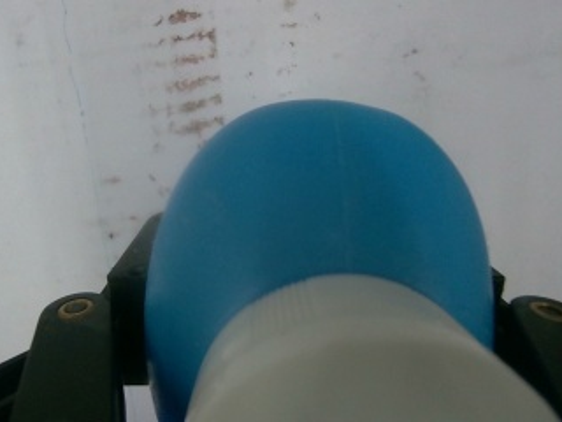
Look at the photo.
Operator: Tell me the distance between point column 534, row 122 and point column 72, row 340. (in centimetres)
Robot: 25.0 cm.
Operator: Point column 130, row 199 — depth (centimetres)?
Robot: 21.3 cm.
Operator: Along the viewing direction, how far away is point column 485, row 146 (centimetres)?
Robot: 22.6 cm.
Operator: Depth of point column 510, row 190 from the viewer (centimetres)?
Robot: 23.2 cm.
